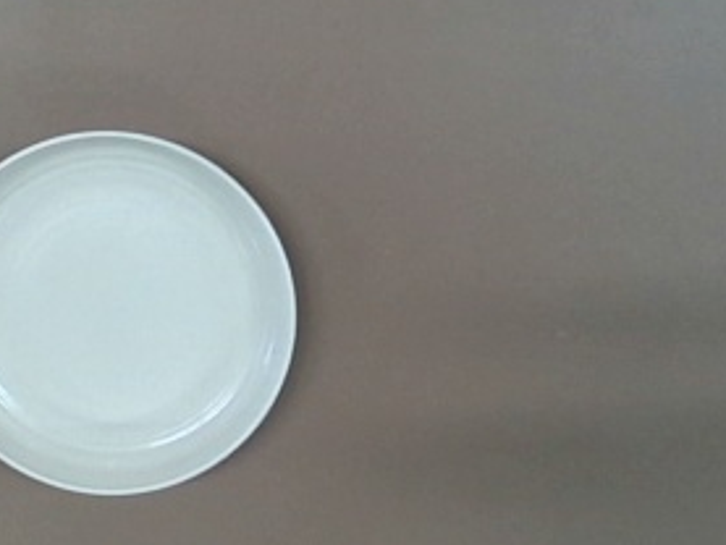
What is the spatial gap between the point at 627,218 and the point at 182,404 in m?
0.263

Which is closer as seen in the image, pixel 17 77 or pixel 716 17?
pixel 17 77

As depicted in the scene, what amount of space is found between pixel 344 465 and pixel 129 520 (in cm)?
12.7

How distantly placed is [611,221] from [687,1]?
0.396 ft

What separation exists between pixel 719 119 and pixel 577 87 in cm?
7.8

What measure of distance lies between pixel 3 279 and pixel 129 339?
76mm

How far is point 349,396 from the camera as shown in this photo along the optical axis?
574 mm

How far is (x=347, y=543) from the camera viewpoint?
1.933ft

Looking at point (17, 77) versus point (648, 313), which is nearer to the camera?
point (17, 77)

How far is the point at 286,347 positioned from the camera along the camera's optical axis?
0.543 m

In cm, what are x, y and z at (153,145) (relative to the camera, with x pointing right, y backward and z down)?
(-10.9, -51.9, -6.6)

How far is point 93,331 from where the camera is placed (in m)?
0.543

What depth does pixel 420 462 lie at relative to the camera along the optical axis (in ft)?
1.923

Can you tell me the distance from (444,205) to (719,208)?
0.149 meters

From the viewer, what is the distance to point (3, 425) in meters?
0.538

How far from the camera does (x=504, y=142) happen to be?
56.0cm

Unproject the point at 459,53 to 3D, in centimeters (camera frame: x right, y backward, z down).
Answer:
(4.9, -54.8, -11.6)

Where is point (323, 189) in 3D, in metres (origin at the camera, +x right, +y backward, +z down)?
(-0.023, -0.552, -0.045)

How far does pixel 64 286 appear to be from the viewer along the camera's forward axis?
536mm

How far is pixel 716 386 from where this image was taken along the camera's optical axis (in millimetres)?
601
